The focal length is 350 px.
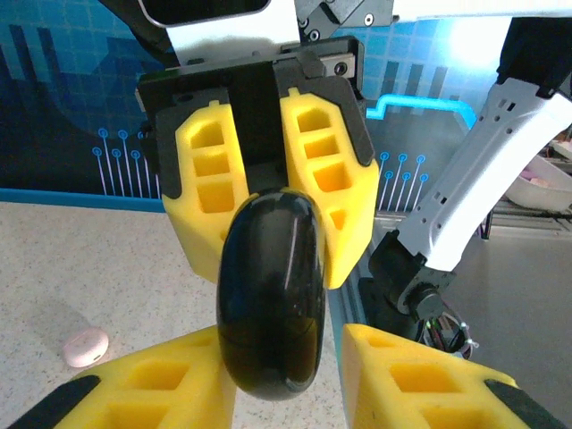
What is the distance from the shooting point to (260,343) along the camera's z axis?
0.06 metres

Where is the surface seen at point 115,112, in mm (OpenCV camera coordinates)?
(-309, -185, 627)

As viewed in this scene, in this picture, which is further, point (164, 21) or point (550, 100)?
point (550, 100)

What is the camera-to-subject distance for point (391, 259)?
1.317ft

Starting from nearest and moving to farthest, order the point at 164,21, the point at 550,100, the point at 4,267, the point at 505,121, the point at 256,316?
the point at 256,316, the point at 164,21, the point at 550,100, the point at 505,121, the point at 4,267

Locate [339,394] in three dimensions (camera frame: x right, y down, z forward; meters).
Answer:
(0.061, 0.207, 0.397)

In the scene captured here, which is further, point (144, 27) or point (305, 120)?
point (144, 27)

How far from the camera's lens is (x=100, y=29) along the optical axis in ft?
1.82

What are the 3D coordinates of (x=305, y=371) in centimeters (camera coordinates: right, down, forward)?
(0.4, 3.2, 7.1)

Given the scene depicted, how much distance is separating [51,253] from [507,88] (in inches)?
25.59

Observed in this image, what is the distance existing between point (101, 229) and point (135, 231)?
60 millimetres

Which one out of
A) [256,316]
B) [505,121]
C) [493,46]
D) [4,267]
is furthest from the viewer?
[493,46]

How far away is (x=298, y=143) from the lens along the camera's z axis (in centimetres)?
11.0

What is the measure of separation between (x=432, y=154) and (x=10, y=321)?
0.72 m

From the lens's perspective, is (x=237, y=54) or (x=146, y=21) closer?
(x=237, y=54)

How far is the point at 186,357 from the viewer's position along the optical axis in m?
0.07

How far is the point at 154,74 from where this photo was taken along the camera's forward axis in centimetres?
13.1

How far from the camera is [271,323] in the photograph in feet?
0.20

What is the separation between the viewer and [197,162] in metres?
0.11

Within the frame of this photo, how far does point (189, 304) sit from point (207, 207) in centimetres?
41.8

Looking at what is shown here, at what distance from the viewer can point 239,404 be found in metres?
0.38

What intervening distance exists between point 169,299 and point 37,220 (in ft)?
1.06

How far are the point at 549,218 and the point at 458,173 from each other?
2.031 feet
